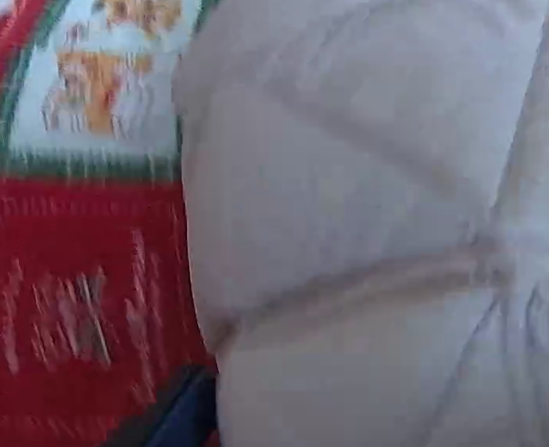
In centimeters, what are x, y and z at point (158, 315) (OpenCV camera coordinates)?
(-4.0, 3.0, 15.7)

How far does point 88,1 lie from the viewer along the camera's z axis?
0.229m

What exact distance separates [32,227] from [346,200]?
0.119m

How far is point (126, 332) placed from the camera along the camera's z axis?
151 mm

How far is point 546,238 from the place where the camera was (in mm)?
99

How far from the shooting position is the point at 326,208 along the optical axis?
0.111 meters

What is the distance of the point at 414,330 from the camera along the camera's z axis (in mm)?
95

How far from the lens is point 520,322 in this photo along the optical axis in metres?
0.094

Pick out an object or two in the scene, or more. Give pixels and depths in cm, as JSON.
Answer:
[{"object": "pale pink quilted puffer coat", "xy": [446, 237], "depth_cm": 10.3}]

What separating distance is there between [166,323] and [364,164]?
0.087 metres

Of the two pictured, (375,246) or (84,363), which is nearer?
(375,246)

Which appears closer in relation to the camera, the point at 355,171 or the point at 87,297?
the point at 355,171

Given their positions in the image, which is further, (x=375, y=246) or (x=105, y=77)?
(x=105, y=77)

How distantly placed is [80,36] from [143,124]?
70 mm

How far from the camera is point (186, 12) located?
23.6cm

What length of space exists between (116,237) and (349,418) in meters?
0.109

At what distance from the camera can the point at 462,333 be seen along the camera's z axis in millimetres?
94

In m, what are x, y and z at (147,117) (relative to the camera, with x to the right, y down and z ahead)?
(-0.055, -0.043, 0.196)
